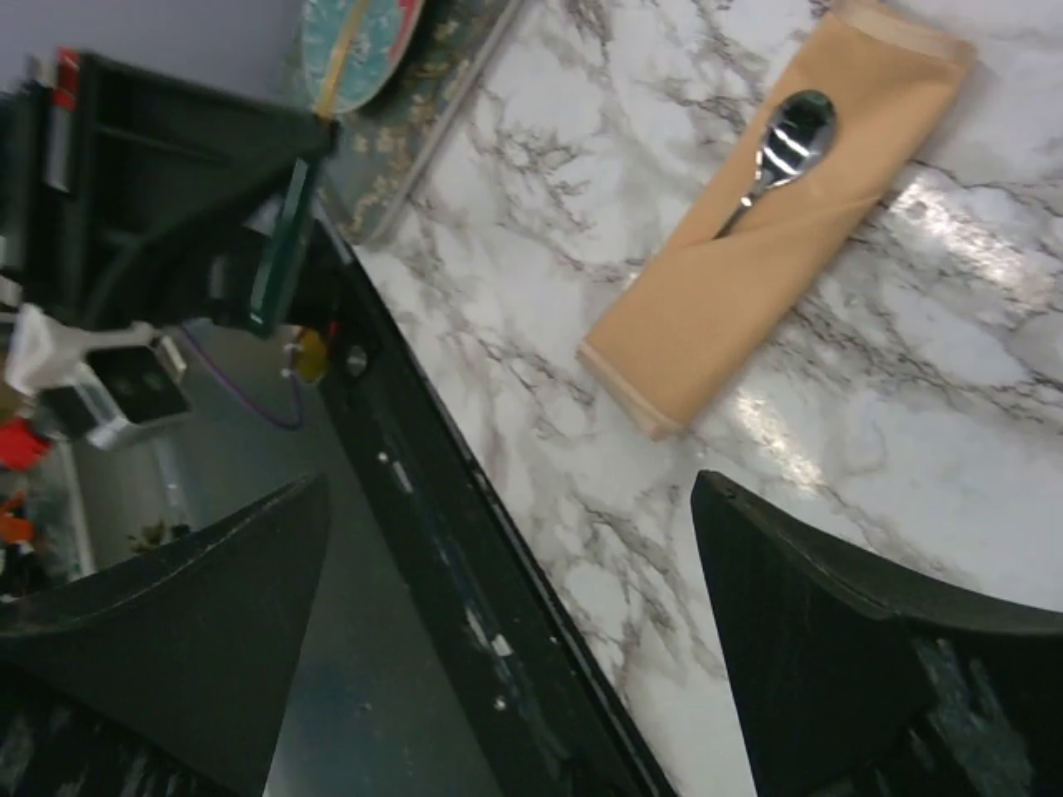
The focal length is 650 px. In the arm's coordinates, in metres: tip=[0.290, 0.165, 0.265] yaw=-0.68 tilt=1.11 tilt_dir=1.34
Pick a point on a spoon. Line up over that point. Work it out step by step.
Spoon: at (803, 125)
Spot straight below the gripper: (838, 462)
Error right in the picture ~ -0.002 m
Error up in the picture ~ 0.173 m
Picture right, in the arm's axes = (cos(yaw), sin(yaw)) = (cos(-0.68), sin(-0.68)) = (0.778, -0.629)
Picture up, in the arm's axes = (-sin(yaw), cos(yaw)) = (0.629, 0.778)
Move = error right * picture right + error up * picture up = -0.002 * (0.778, -0.629) + 0.173 * (0.629, 0.778) = (0.107, 0.136) m
New position = tip + move = (0.290, 0.165) + (0.107, 0.136) = (0.397, 0.301) m
Length of the move = sqrt(0.107**2 + 0.136**2) = 0.173 m
Lined up already (within 0.02 m)? 0.173 >= 0.02, so no
